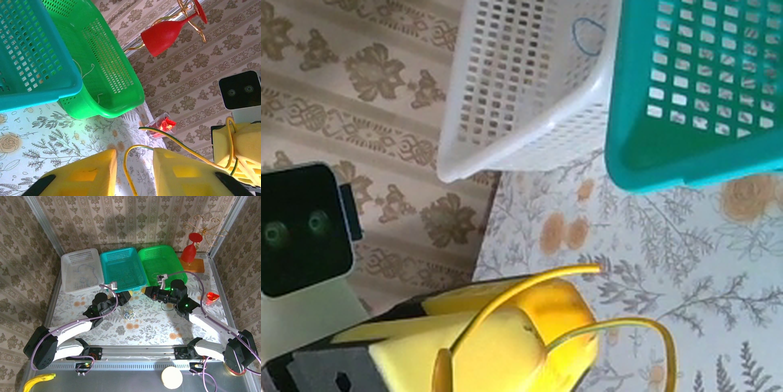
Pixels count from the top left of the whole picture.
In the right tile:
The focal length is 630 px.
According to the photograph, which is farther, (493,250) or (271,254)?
(493,250)

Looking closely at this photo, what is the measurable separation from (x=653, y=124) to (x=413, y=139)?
0.444 meters

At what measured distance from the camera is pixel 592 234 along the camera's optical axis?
1.735ft

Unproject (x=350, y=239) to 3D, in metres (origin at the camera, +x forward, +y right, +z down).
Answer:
(0.221, -0.062, 0.016)

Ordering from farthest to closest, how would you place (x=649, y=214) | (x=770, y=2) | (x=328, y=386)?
1. (x=649, y=214)
2. (x=770, y=2)
3. (x=328, y=386)

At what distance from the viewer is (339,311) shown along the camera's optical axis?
21.5 centimetres

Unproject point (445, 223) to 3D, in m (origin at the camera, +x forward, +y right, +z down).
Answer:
(0.772, -0.095, 0.034)

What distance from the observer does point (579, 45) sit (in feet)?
1.969

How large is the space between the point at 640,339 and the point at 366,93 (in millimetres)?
439

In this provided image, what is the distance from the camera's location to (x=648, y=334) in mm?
438

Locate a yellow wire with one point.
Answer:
(630, 322)

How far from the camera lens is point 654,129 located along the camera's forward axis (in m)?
0.351

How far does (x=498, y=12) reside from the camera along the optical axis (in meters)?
0.648

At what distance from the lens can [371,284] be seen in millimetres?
732

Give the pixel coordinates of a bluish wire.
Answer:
(583, 33)

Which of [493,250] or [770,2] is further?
[493,250]

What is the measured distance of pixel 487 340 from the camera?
0.486ft

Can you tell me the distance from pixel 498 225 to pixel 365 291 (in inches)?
7.28
